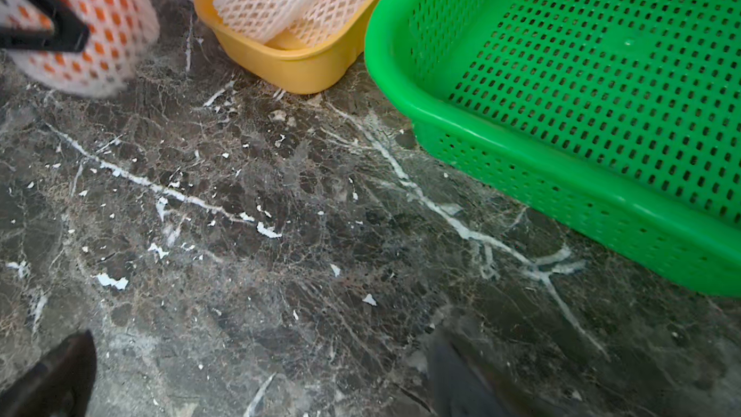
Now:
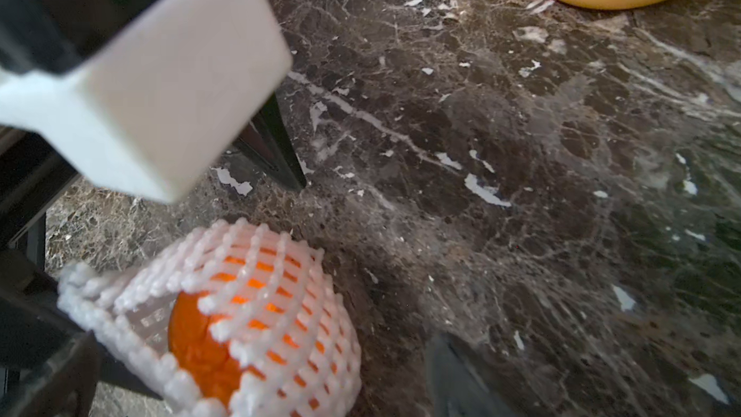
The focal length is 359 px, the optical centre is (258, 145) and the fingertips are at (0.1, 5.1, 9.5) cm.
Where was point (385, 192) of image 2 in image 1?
[215, 251]
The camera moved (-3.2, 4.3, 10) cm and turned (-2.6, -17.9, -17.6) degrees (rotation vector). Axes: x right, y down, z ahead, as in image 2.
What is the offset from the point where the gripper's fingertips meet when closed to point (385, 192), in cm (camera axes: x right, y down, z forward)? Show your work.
Match in image 1: (215, 251)
Lens distortion: small
With the camera's turn undone = (215, 251) rotated by (2.6, 17.9, 17.6) degrees = (299, 233)
Disparity in x = 299 - 385 = -86 px
Pixels from centre = 299 - 258 = 41 px
Depth = (focal length · move right - pixels from centre · move ahead) / disparity = (359 · (-3.2) - 41 · 10) / (-86) = (-1148.8 - 410) / (-86) = -1558.8 / (-86) = 18.1 cm
Right of the camera ≈ 6.4 cm
Down from the camera ≈ 2.2 cm
Offset = (right, down, depth) - fingertips = (6.4, 2.2, 18.1) - (0.1, 5.1, 9.5) = (6.3, -2.9, 8.6) cm
If I closed now, would that point be between the fingertips? no
